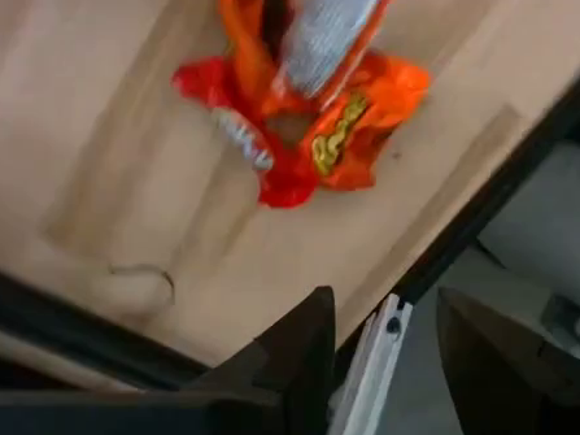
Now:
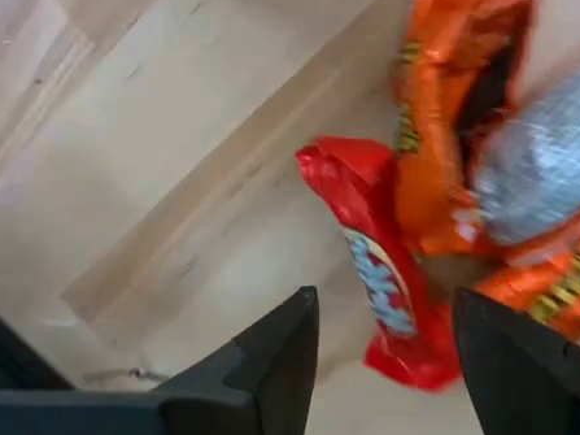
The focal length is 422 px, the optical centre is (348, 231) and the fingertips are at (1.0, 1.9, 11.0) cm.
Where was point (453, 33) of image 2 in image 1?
out of view
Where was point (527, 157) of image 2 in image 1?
[303, 40]
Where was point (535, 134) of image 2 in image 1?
[305, 27]
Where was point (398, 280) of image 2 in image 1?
[254, 129]
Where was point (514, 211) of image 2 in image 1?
[307, 73]
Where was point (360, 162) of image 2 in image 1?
[208, 67]
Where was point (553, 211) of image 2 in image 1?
[328, 69]
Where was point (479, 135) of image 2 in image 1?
[279, 37]
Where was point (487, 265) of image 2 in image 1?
[312, 116]
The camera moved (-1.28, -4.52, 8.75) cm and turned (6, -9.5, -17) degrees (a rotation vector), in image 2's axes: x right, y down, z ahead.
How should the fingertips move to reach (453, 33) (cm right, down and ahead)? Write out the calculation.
In image 1: out of view, so can't triangulate
Depth: about 10.2 cm
Right of the camera = (x - centre x) * depth / focal length = (453 - 348) * 10.2 / 422 = 2.5 cm
Down from the camera = (y - centre y) * depth / focal length = (33 - 231) * 10.2 / 422 = -4.8 cm
Offset = (right, down, depth) - fingertips = (2.5, -4.8, 10.2) - (1.0, 1.9, 11.0) = (1.5, -6.7, -0.8) cm
Would closing now pinch that exact spot? no
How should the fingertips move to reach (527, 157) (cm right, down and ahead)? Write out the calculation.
In image 1: (303, 40)
Lens distortion: small
With the camera's turn undone = (303, 40) rotated by (-6, 9.5, 17) degrees = (422, 95)
Disparity in x = 422 - 527 = -105 px
Pixels from centre = 422 - 348 = 74 px
Depth = (focal length * move right - pixels from centre * move ahead) / disparity = (422 * (-1.28) - 74 * 8.75) / (-105) = (-540.16 - 647.5) / (-105) = -1187.66 / (-105) = 11.3 cm
Right of the camera = (x - centre x) * depth / focal length = (527 - 348) * 11.3 / 422 = 4.8 cm
Down from the camera = (y - centre y) * depth / focal length = (157 - 231) * 11.3 / 422 = -2.0 cm
Offset = (right, down, depth) - fingertips = (4.8, -2.0, 11.3) - (1.0, 1.9, 11.0) = (3.8, -3.9, 0.3) cm
Would closing now pinch that exact spot? no
